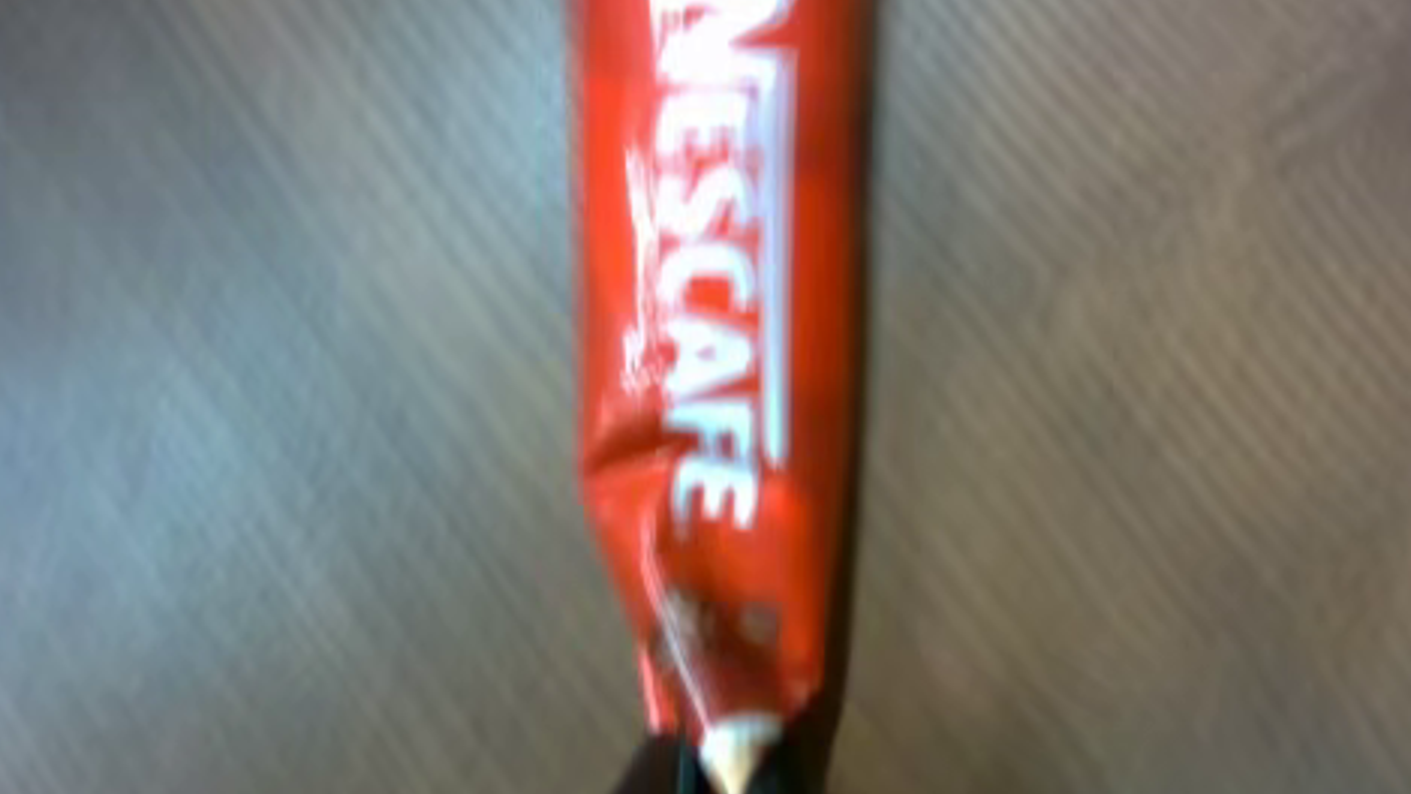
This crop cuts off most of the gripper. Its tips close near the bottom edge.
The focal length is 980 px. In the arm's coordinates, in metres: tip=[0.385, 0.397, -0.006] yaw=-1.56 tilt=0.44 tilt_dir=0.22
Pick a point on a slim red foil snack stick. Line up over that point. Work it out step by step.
Slim red foil snack stick: at (717, 28)
Going straight down, the gripper lands at: (719, 766)
Gap right in the image: about 0.000 m
Gap up in the image: about 0.069 m
Image right, in the arm's axes = (cos(yaw), sin(yaw)) = (cos(-1.56), sin(-1.56)) = (0.011, -1.000)
Image up, in the arm's axes = (-sin(yaw), cos(yaw)) = (1.000, 0.011)
Move = gap right * image right + gap up * image up = 0.000 * (0.011, -1.000) + 0.069 * (1.000, 0.011) = (0.069, 0.001) m
Target = tip + move = (0.385, 0.397) + (0.069, 0.001) = (0.454, 0.398) m
Length of the move = sqrt(0.069^2 + 0.001^2) = 0.069 m
Lined up before the move (within 0.02 m)? 0.069 >= 0.02, so no
